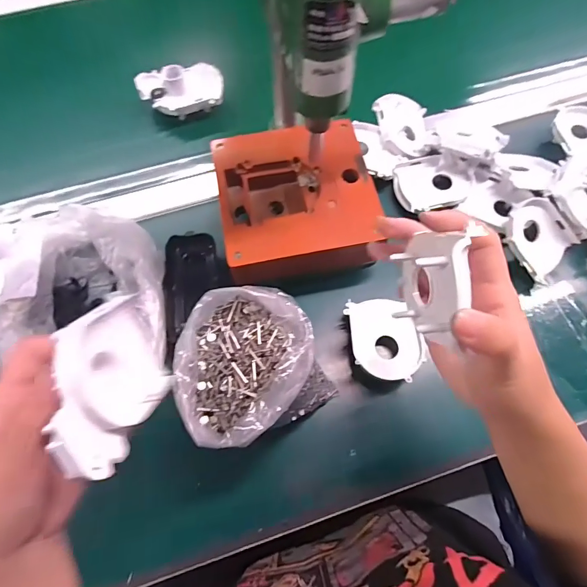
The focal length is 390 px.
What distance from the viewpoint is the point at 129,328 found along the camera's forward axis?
257 millimetres

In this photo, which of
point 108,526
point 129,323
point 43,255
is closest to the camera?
point 129,323

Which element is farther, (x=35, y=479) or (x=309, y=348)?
(x=309, y=348)

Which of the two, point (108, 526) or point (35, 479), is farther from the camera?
point (108, 526)

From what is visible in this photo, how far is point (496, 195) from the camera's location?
17.27 inches

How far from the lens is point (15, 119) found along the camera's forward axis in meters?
1.24

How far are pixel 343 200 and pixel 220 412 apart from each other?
0.728 ft

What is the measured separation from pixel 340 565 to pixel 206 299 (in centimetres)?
23.4

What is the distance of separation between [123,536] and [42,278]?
0.24m

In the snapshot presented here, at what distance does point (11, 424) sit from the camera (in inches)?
7.87

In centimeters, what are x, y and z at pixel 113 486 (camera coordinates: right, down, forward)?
(-15.3, 16.4, 33.4)

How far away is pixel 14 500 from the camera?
202mm

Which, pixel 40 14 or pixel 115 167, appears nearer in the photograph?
pixel 40 14

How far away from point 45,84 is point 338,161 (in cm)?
129.6

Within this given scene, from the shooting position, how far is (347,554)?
0.33 meters

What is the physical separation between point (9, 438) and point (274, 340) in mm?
171

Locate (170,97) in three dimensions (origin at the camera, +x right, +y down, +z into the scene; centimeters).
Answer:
(-15.2, -24.2, 48.5)

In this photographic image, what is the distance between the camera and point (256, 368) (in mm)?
294

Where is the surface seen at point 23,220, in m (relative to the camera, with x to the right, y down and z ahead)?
(-0.300, -0.081, 0.437)

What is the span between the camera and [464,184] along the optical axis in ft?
1.45

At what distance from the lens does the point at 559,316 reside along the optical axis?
400 millimetres

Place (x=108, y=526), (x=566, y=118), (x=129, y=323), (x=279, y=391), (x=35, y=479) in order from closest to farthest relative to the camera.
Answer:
(x=35, y=479) → (x=129, y=323) → (x=279, y=391) → (x=108, y=526) → (x=566, y=118)

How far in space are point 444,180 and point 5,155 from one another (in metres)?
1.36
